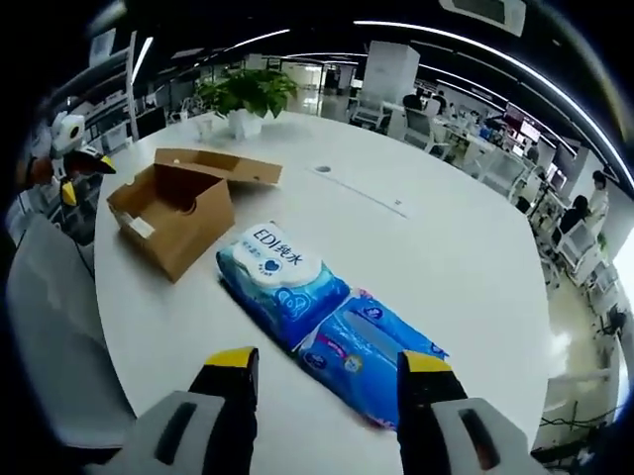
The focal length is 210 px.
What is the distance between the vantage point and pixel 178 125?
1038 mm

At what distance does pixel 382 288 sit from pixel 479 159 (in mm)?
2848

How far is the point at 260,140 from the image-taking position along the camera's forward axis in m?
0.672

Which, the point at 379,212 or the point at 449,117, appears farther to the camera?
the point at 449,117

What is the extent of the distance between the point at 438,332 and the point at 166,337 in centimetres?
35.7

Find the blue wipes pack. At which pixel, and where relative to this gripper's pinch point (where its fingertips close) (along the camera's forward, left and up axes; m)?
(327, 322), offset (0.054, 0.011, -0.005)

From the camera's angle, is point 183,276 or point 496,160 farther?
point 496,160

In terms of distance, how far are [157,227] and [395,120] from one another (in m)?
3.205

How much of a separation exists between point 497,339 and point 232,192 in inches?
22.92

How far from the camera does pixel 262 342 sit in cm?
21.4

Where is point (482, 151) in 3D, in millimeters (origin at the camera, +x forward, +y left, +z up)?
(1905, -2000, 1329)

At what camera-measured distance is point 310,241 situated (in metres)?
0.332

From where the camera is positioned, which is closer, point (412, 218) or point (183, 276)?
point (183, 276)

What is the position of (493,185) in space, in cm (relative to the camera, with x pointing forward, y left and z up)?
(167.4, -182.5, 76.3)

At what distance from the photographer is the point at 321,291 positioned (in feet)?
0.678

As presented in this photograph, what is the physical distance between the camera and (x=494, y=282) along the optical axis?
316mm

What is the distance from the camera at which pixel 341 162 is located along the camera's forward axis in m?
0.565

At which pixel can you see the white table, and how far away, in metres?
(425, 247), 0.355 metres

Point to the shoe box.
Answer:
(173, 213)

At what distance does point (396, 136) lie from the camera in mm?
2605
